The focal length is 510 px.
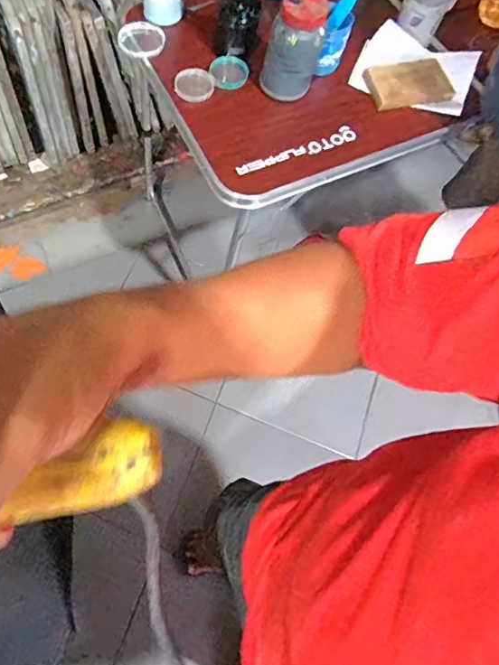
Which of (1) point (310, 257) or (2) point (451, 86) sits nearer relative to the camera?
(1) point (310, 257)

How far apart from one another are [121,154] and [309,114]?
78.6 centimetres

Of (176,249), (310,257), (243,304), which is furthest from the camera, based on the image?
(176,249)

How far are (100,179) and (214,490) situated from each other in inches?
39.62

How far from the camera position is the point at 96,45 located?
1243 mm

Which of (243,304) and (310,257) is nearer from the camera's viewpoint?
(243,304)

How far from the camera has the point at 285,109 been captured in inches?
40.11

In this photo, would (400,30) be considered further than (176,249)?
No

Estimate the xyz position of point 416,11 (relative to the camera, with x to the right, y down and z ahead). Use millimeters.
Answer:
(318, -648, 1058)

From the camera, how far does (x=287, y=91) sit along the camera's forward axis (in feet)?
3.332

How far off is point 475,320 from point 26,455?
0.689ft

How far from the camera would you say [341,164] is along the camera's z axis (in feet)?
3.320

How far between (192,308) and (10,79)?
136.6cm

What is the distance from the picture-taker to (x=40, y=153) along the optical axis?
154.7cm

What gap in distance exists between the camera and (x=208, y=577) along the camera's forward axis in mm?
1300

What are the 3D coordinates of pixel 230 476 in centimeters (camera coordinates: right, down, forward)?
(-6.4, 34.8, 131.1)

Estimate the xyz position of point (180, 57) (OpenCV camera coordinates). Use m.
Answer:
(-0.156, -0.593, 1.048)

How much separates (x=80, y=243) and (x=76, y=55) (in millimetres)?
579

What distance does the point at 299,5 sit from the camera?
884mm

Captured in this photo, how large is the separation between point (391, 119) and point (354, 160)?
13.8cm

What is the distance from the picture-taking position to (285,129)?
3.298 ft

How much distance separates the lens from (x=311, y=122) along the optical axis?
1.014 metres

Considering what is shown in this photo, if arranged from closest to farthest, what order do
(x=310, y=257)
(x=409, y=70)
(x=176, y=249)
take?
1. (x=310, y=257)
2. (x=409, y=70)
3. (x=176, y=249)
